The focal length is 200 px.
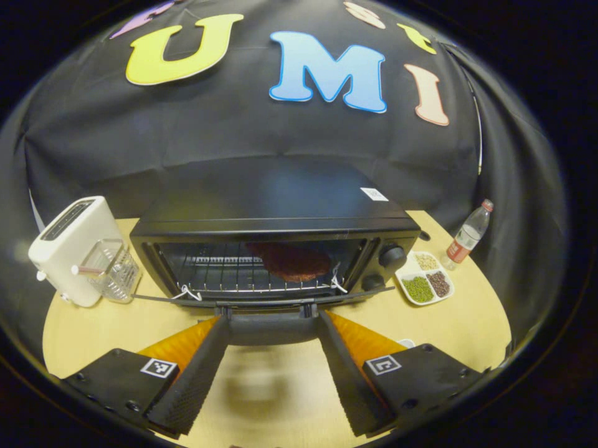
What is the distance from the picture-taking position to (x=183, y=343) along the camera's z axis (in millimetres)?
82

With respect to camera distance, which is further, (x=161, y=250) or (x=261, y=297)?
(x=261, y=297)

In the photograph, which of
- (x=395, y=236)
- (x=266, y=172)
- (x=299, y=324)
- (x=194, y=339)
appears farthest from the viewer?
(x=266, y=172)

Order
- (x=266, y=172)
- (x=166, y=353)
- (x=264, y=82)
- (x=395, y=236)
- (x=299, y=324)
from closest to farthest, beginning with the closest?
(x=166, y=353), (x=299, y=324), (x=395, y=236), (x=266, y=172), (x=264, y=82)

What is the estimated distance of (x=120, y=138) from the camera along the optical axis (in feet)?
1.11

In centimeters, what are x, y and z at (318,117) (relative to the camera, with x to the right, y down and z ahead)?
(6.6, -33.5, 47.9)

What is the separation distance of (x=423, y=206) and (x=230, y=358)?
849 millimetres

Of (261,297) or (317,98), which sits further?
(317,98)

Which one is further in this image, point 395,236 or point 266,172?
point 266,172

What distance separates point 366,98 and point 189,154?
0.54m

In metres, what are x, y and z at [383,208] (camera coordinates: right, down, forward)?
(0.100, -0.021, 0.219)

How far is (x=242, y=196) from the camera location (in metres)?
0.21

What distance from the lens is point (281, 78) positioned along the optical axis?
0.39m

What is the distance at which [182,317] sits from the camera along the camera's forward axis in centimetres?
23.7

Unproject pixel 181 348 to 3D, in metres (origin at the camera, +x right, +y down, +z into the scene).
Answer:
(-0.062, 0.080, 0.075)

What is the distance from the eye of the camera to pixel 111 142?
0.33 metres

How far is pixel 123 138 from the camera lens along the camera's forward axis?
34.2 centimetres

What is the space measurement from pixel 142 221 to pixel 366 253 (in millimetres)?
240

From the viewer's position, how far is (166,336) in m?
0.20

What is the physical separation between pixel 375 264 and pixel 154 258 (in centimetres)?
24.2

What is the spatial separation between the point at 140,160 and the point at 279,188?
477 mm

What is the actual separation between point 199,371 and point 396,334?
1.000ft

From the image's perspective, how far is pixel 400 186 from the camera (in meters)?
0.66
